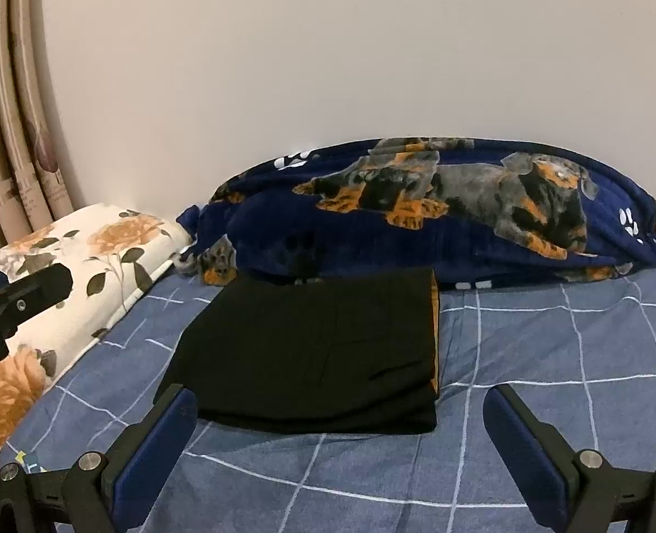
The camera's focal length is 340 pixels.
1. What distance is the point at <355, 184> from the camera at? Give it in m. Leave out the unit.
0.478
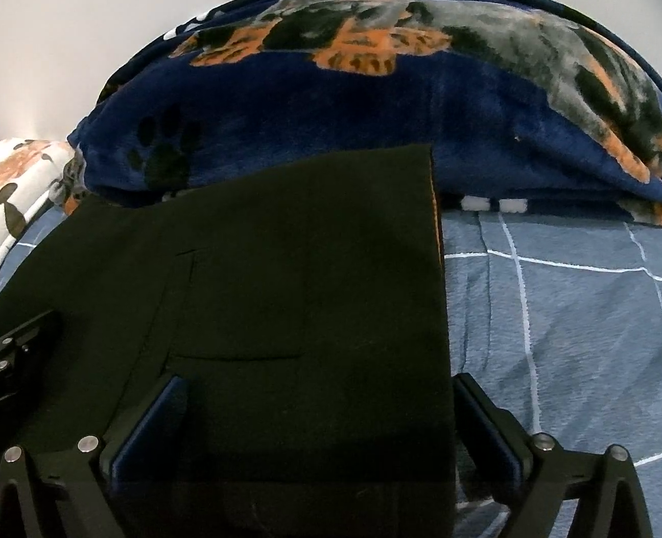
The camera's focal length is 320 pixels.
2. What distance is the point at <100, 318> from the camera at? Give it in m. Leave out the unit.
0.140
